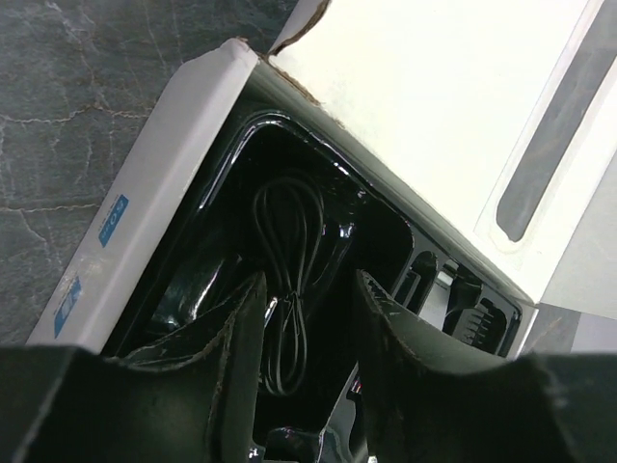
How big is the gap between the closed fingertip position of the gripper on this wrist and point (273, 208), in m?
0.03

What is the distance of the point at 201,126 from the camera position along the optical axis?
9.4cm

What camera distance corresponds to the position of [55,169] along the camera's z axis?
0.418ft

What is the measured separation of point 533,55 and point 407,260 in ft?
0.37

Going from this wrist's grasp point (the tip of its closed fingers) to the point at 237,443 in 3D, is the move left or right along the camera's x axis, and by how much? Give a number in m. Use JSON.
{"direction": "left", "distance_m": 0.018}

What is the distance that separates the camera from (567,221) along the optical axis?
0.826 feet

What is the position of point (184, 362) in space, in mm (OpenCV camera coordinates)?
(-23, 23, 66)

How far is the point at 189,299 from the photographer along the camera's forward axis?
15.4 centimetres

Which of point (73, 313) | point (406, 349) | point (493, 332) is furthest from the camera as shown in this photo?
point (493, 332)

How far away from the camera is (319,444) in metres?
0.17

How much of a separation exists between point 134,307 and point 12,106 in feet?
0.26

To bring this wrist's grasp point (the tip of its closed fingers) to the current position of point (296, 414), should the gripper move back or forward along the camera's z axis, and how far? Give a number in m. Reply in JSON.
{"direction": "forward", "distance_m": 0.025}

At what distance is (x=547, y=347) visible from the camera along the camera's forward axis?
49.3 centimetres

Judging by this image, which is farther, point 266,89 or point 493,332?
point 493,332

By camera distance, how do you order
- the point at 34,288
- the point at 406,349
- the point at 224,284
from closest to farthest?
the point at 406,349
the point at 34,288
the point at 224,284

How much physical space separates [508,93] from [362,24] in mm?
92

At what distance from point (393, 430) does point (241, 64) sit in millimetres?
90

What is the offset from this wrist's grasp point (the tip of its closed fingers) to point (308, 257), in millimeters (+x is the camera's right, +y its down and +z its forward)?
(-1, -8, 14)

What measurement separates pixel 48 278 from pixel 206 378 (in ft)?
0.33

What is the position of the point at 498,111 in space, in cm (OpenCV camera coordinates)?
(8.3, -5.5, 16.9)

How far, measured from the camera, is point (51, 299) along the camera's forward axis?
0.13m

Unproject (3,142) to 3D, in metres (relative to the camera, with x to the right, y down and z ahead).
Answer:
(-0.098, -0.029, 0.118)

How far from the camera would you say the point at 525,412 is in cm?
3.4

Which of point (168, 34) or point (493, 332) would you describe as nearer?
point (168, 34)

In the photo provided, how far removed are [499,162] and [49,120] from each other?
0.19 metres

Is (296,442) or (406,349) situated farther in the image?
(296,442)

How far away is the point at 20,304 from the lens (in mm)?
131
